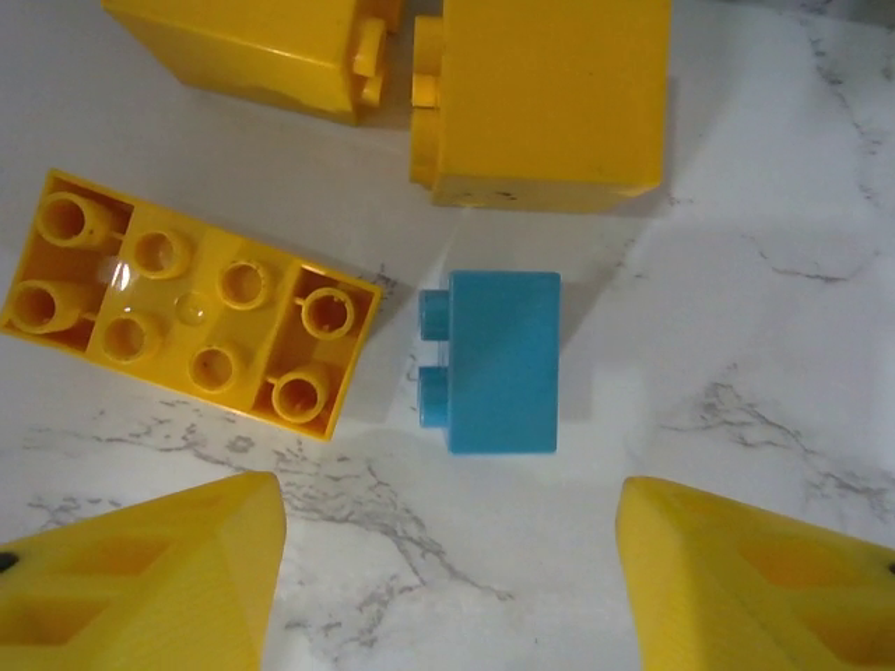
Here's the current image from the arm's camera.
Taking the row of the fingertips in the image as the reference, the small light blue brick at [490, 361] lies above it.
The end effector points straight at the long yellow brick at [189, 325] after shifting 48 millimetres left and 25 millimetres up.
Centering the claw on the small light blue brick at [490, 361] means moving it 6 millimetres right and 23 millimetres up.
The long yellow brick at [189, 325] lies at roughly 100 millimetres from the camera.
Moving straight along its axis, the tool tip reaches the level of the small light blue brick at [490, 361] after 11 millimetres.
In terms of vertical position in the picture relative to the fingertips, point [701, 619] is further down.
